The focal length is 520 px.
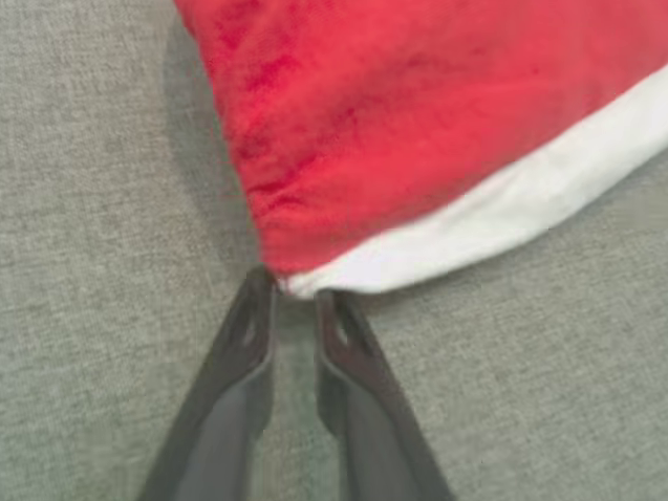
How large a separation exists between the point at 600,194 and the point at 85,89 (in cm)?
13.6

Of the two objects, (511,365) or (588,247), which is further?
(588,247)

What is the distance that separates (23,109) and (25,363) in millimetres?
58

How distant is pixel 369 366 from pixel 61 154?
80mm

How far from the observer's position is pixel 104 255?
0.101 m

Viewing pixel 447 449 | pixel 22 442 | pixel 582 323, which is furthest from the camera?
pixel 582 323

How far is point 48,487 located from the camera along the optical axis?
82 mm

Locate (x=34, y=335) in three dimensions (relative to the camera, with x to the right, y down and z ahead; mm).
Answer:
(-56, 16, 90)

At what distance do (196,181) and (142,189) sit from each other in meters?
0.012

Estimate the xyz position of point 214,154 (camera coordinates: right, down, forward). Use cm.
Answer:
(-2.8, -2.3, 11.9)

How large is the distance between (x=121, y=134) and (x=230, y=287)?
0.145 feet

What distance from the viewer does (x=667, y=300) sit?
152 millimetres

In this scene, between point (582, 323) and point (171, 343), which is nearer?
point (171, 343)

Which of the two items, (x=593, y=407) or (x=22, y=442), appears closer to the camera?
(x=22, y=442)

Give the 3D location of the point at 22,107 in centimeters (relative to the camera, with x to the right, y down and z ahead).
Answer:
(-7.0, -3.3, 10.9)

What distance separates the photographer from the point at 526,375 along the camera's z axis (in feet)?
0.411

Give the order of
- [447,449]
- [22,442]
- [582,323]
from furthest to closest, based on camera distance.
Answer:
1. [582,323]
2. [447,449]
3. [22,442]

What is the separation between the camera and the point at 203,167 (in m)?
0.117

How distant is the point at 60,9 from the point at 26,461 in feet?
0.358

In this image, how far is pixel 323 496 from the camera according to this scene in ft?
0.323

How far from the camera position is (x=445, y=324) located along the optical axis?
122 mm

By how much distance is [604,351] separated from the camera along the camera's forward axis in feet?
0.448

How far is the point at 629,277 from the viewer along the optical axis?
149 millimetres
